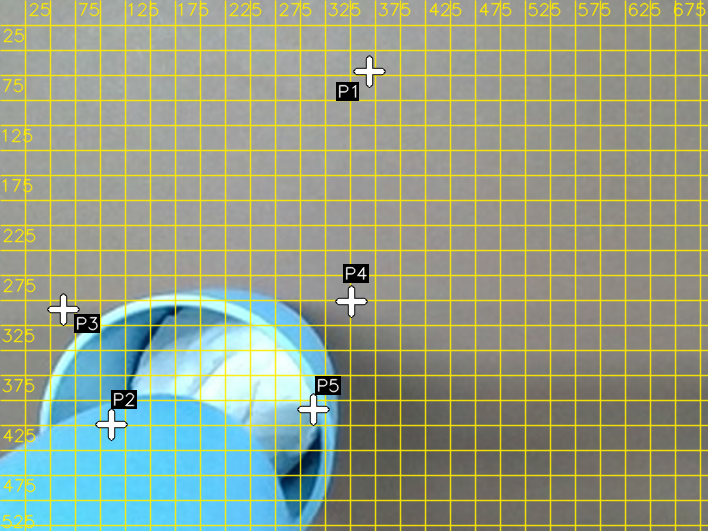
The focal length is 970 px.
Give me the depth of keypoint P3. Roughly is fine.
360 millimetres
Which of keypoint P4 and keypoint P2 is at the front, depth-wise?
keypoint P2
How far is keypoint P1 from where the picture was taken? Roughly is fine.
347 millimetres
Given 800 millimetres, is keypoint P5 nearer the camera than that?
yes
